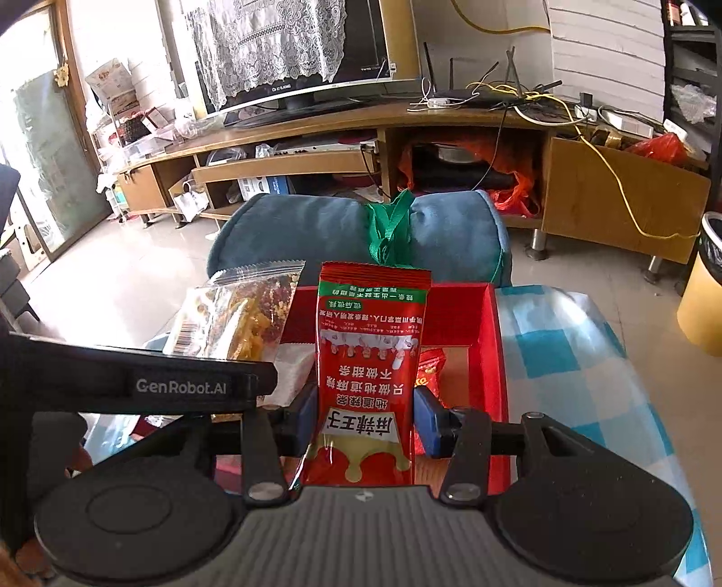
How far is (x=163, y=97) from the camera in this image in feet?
3.976

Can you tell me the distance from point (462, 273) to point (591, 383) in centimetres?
17.6

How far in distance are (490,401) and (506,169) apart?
0.693 meters

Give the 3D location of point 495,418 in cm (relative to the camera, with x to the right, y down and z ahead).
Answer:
(8.3, 6.6, 19.5)

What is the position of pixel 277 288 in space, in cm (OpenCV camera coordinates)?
(-5.0, -1.5, 18.8)

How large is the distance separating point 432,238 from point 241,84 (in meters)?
1.017

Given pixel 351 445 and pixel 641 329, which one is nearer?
pixel 351 445

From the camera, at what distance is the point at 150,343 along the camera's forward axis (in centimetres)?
38.6

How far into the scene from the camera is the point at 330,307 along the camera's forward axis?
157 mm

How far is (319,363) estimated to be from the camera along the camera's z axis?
14.7cm

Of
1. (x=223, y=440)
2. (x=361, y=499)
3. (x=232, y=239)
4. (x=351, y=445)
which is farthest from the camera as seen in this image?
(x=232, y=239)

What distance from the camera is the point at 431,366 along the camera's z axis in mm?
275

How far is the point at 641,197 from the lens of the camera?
51.0 centimetres

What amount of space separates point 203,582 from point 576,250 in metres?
1.046

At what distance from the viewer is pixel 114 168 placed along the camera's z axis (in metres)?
1.408

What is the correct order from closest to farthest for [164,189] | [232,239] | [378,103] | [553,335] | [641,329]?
[553,335] < [232,239] < [641,329] < [378,103] < [164,189]

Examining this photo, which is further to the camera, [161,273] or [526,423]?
[161,273]

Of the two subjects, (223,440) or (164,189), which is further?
(164,189)

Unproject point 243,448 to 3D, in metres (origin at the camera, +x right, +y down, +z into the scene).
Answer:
(-0.029, 0.032, 0.072)

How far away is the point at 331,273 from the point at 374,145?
0.694 m

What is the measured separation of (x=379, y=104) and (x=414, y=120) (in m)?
0.251

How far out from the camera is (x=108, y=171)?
4.814 ft

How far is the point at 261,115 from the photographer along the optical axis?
3.567 ft
